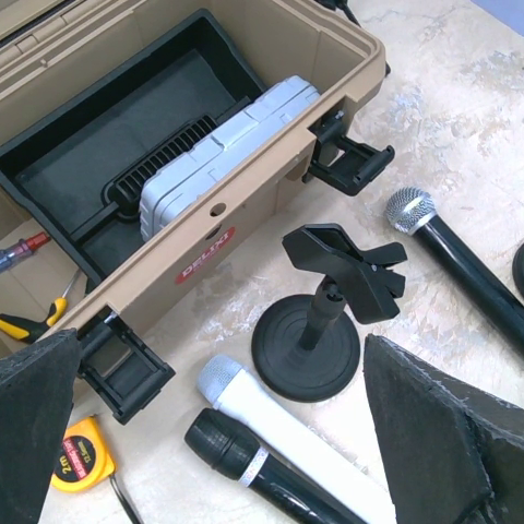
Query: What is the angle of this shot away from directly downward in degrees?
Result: 23
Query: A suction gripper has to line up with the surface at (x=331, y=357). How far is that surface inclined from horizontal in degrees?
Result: 5
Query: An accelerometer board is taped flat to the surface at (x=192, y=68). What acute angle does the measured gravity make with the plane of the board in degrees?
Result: 59
